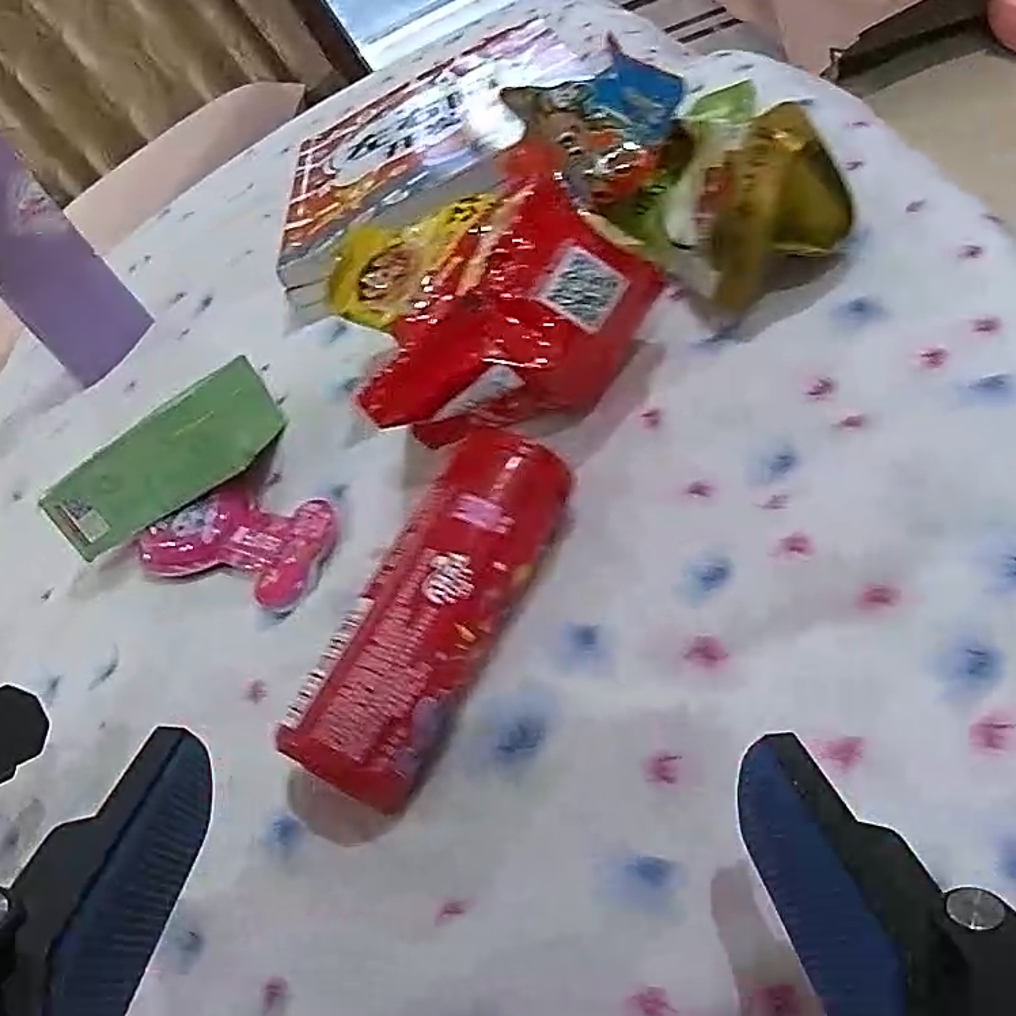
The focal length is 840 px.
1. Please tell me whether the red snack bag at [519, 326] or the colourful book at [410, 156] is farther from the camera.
The colourful book.
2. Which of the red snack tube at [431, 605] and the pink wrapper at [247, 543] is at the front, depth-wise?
The red snack tube.
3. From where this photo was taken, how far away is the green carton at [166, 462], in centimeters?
27.3 centimeters.
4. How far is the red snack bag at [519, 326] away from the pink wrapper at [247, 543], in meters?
0.118 meters.
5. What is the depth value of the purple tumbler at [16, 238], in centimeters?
40.2 centimeters.
